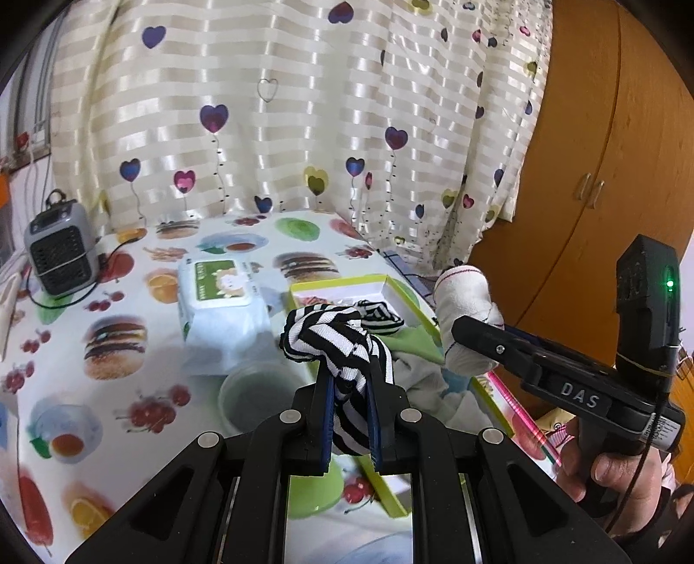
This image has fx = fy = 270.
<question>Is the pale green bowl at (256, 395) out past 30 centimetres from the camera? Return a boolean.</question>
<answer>false</answer>
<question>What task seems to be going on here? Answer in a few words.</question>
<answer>Sorting rolled-up cloth items</answer>
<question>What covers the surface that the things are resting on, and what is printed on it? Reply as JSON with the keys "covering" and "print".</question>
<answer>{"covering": "tablecloth", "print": "food pictures such as burgers, cherries and cups of tea"}</answer>
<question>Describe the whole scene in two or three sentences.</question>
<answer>A table with a food-print cover holds a pack of wipes, a translucent bowl, a small dark heater-like device and a box with a yellow-green rim containing cloth items. A black gripper in front is at a black-and-white striped cloth, while a second hand-held gripper on the right holds a pale rolled cloth. Behind the table are a curtain with heart-shaped balloons and a brown wooden cabinet.</answer>
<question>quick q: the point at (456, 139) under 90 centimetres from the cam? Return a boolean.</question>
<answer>true</answer>
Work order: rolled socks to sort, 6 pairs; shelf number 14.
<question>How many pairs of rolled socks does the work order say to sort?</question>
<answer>The work order says to sort 6 pairs.</answer>
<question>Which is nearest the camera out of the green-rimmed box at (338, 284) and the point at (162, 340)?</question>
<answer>the point at (162, 340)</answer>
